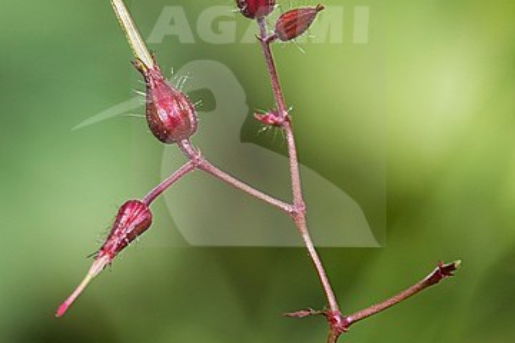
i need the depth for the red seed pod at (113, 243)
A rough figure will do. Answer in a sentence.
Answer:
Seen from the camera, the red seed pod at (113, 243) lies at a depth of 6 inches.
Work out how far the red stem at (293, 165) is from the camera's viewpoint. A rough figure will do. Answer in a sentence.
Answer:
The camera sees the red stem at (293, 165) at a depth of 7 inches.
